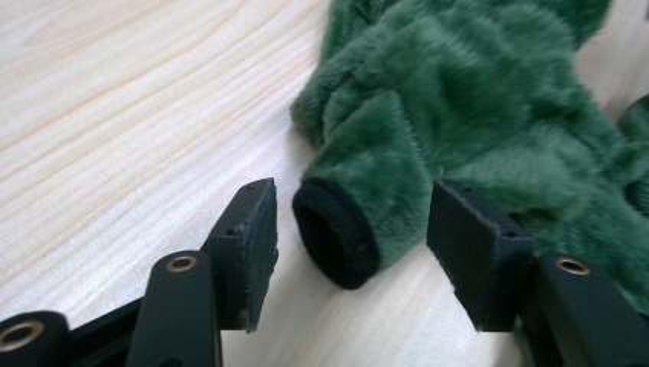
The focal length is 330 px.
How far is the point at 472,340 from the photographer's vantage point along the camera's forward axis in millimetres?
139

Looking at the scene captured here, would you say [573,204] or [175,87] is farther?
[175,87]

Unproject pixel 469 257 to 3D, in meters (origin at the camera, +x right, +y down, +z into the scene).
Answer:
(0.034, 0.018, 0.078)

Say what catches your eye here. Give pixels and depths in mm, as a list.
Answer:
- fuzzy green fleece garment [459,98]: 129 mm

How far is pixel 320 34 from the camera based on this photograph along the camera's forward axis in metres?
0.205

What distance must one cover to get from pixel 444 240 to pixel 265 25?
0.172 m

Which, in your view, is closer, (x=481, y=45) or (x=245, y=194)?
(x=245, y=194)

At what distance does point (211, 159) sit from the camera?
0.514ft

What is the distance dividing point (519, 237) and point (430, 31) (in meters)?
0.094

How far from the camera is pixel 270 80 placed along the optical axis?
7.21 inches

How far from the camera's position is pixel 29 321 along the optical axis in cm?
5.4

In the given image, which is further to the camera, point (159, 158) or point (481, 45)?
point (159, 158)

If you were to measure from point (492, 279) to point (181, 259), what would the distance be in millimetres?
65

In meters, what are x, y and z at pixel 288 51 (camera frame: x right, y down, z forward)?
(-0.021, -0.078, 0.195)

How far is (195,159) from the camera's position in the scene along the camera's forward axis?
155 millimetres

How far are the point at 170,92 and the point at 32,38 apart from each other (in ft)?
0.257

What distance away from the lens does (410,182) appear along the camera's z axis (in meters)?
0.125

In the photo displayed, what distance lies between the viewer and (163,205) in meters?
0.144
